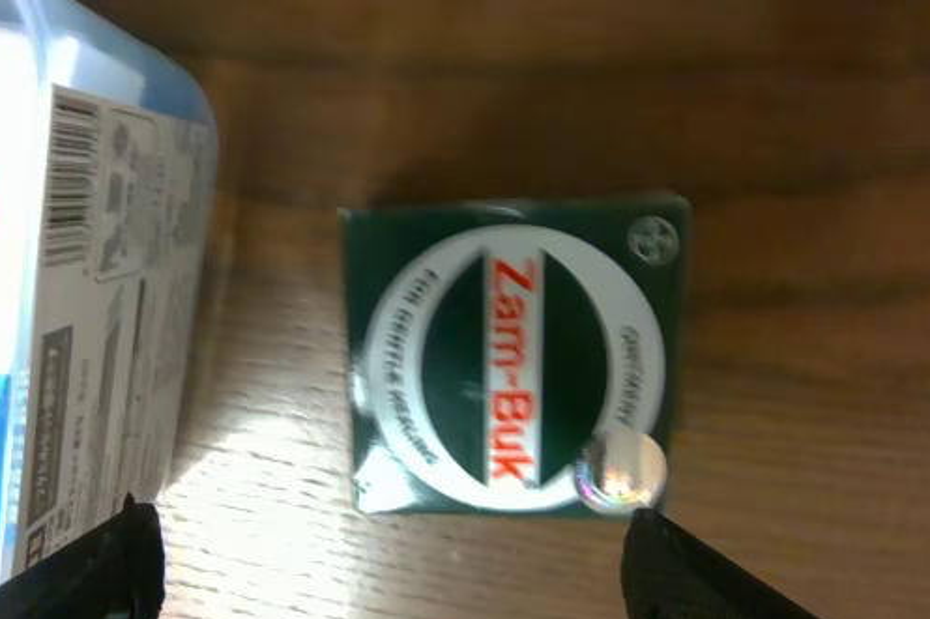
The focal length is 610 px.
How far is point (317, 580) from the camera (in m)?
0.158
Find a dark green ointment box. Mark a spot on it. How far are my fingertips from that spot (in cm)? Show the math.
Where the fingertips would meet: at (390, 557), depth ~ 9.5 cm
Dark green ointment box: at (515, 296), depth ~ 11.3 cm
Forward = object depth - fingertip depth = 11.3 - 9.5 = 1.8 cm
Right of the fingertips ~ 2.3 cm
Down from the fingertips ~ -4.2 cm
Straight-line distance = sqrt(forward**2 + right**2 + down**2) = sqrt(1.8**2 + 2.3**2 + (-4.2)**2) = 5.1 cm
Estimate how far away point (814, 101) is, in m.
0.123
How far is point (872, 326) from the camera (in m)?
0.131
